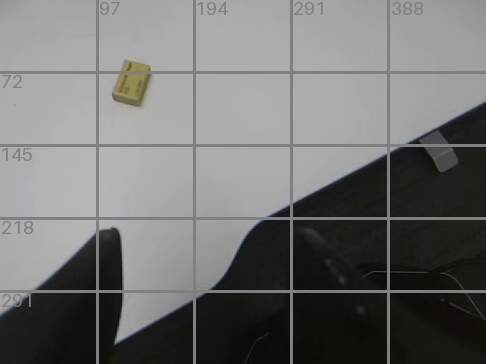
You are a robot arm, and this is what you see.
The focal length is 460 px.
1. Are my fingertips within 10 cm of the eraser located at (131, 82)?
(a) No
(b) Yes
(a)
